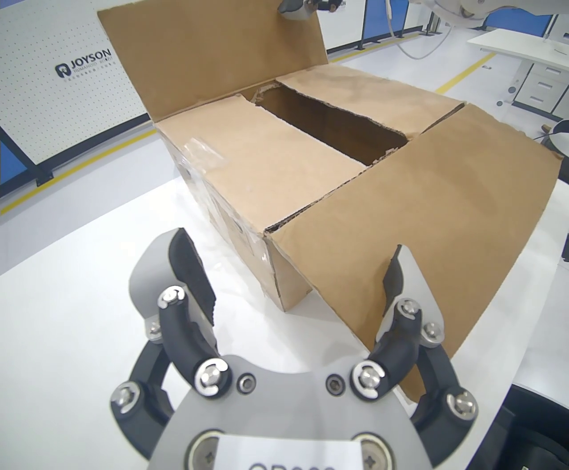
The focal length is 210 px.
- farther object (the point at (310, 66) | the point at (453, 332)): the point at (310, 66)
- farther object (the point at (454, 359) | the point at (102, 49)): the point at (102, 49)
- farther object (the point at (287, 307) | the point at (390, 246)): the point at (287, 307)
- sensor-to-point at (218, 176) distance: 0.183m
